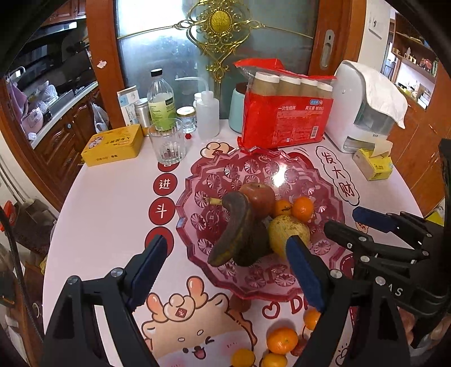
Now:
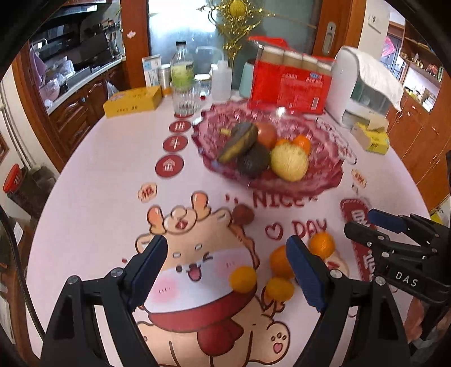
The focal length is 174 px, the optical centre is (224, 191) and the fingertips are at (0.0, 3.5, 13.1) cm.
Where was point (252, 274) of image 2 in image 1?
[250, 354]
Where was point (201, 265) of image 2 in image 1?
[204, 347]
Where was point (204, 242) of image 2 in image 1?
[205, 328]
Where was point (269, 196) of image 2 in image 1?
[267, 274]
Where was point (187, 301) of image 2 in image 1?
out of view
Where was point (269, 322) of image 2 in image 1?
out of view
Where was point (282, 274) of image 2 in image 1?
[278, 351]
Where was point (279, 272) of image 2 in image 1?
[275, 349]
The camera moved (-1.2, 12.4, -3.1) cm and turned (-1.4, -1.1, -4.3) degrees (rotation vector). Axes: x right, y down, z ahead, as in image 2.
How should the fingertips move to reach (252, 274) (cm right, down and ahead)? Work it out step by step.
In image 1: (250, 354)
Lens distortion: too large to triangulate
Estimated depth ≈ 18.5 cm
Right of the camera ≈ 3.3 cm
Down from the camera ≈ 9.7 cm
Offset = (right, down, depth) - fingertips = (3.3, 9.7, 18.5) - (0.0, 3.5, 13.1) = (3.3, 6.2, 5.4) cm
Would closing now pinch that exact spot? no
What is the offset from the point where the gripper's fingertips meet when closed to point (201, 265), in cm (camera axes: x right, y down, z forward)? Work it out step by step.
In image 1: (204, 347)
Lens distortion: too large to triangulate
Estimated depth ≈ 21.3 cm
Right of the camera ≈ -3.1 cm
Down from the camera ≈ 9.8 cm
Offset = (right, down, depth) - fingertips = (-3.1, 9.8, 21.3) - (0.0, 3.5, 13.1) = (-3.1, 6.3, 8.2) cm
Would closing now pinch that exact spot? no
